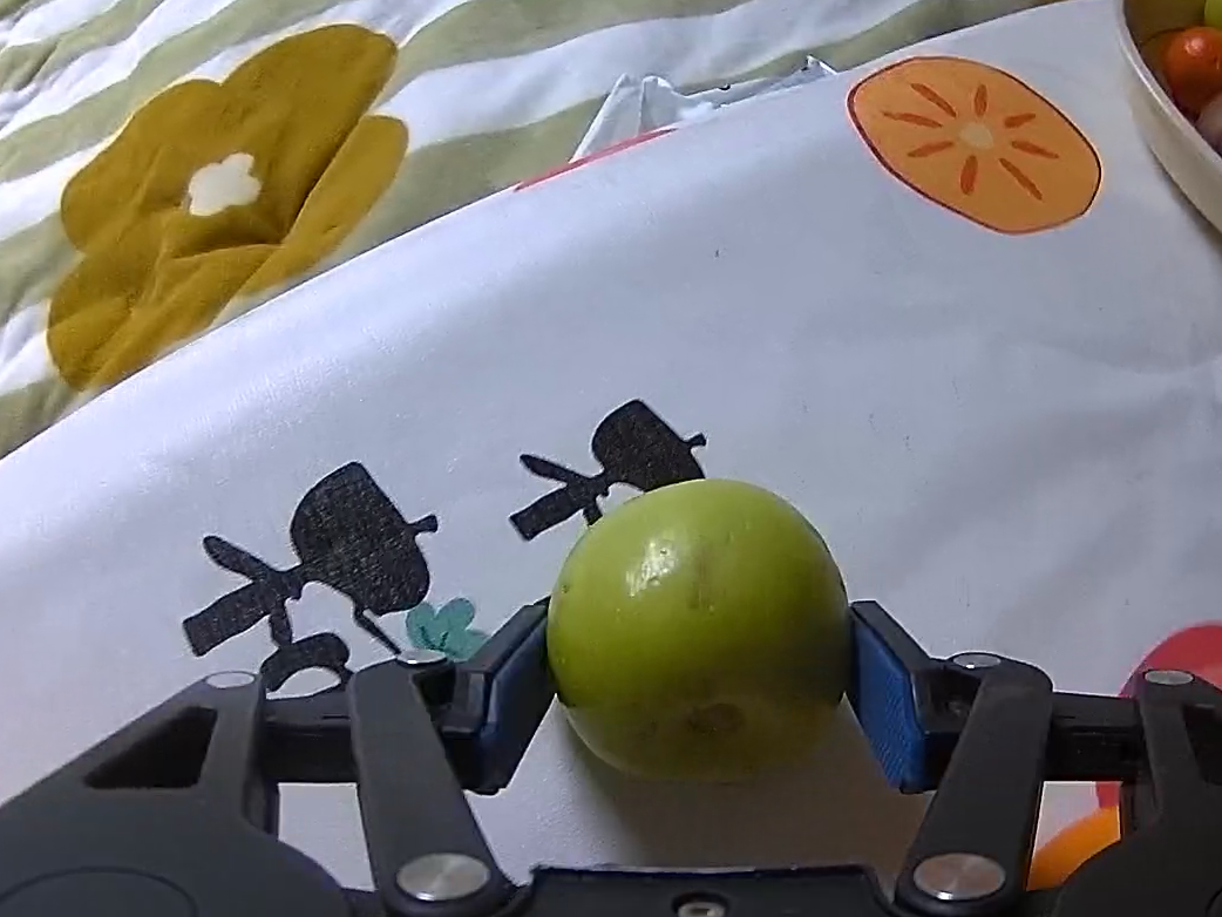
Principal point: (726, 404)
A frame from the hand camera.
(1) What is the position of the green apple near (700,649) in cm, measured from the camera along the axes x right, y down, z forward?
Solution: (0.0, 3.0, 11.8)
